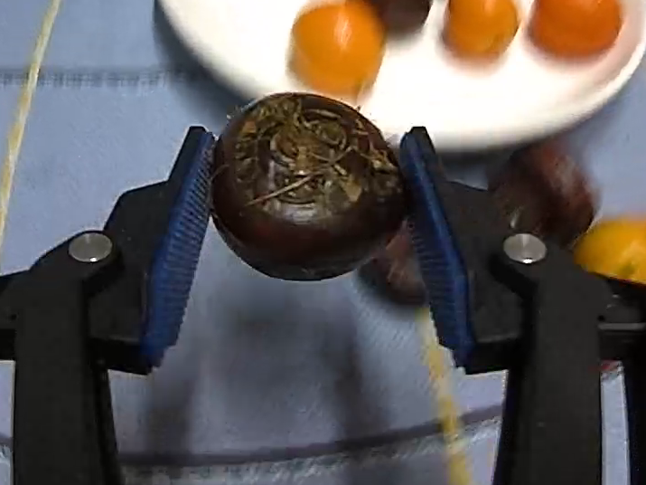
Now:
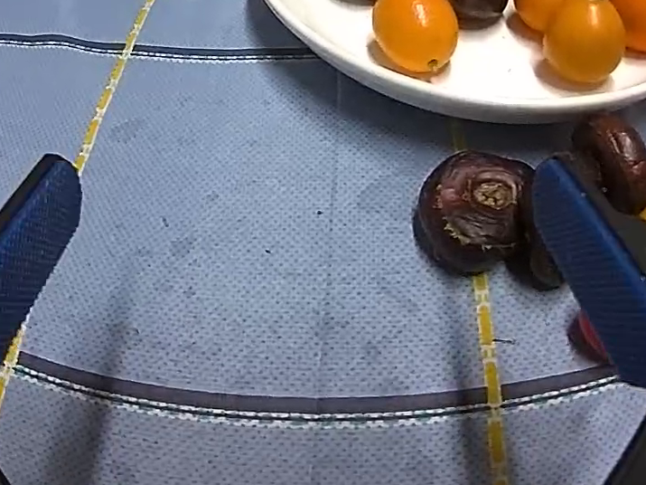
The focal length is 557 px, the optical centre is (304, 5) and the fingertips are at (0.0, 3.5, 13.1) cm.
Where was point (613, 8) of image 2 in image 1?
[542, 13]
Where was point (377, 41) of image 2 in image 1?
[298, 60]
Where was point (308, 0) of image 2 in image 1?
[218, 12]
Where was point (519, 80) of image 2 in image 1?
[445, 97]
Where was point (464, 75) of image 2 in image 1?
[387, 94]
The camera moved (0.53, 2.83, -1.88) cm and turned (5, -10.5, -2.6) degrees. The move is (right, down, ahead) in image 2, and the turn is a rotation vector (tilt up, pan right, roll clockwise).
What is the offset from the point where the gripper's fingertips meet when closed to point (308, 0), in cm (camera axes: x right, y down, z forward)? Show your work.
Same point in image 1: (218, 12)
Lens distortion: small
Without the rotation = (218, 12) rotated by (-5, 10.5, 2.6) degrees = (319, 59)
Shift in y = 59 − 0 = 59 px
Pixels from centre = 59 − 5 = 54 px
Depth = (focal length × move down − pixels from centre × move ahead) / shift = (557 × 2.83 − 54 × (-1.88)) / 59 = (1576.31 − (-101.52)) / 59 = 1677.83 / 59 = 28.4 cm
Right of the camera = (x − centre x) × depth / focal length = (308 − 304) × 28.4 / 557 = 0.2 cm
Down from the camera = (y − centre y) × depth / focal length = (0 − 5) × 28.4 / 557 = -0.3 cm
Offset = (right, down, depth) − fingertips = (0.2, -0.3, 28.4) − (0.0, 3.5, 13.1) = (0.2, -3.8, 15.3) cm
Between the fingers? no
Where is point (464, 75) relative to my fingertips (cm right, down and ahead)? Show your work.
Same point in image 1: (387, 94)
Lens distortion: small
Without the rotation = (387, 94) rotated by (-5, 10.5, 2.6) degrees = (493, 156)
Shift in y = 156 − 75 = 81 px
Pixels from centre = 156 − 5 = 151 px
Depth = (focal length × move down − pixels from centre × move ahead) / shift = (557 × 2.83 − 151 × (-1.88)) / 81 = (1576.31 − (-283.88)) / 81 = 1860.19 / 81 = 23.0 cm
Right of the camera ≈ 6.8 cm
Down from the camera ≈ 3.0 cm
Offset = (right, down, depth) − fingertips = (6.8, 3.0, 23.0) − (0.0, 3.5, 13.1) = (6.8, -0.5, 9.9) cm
Between the fingers? no
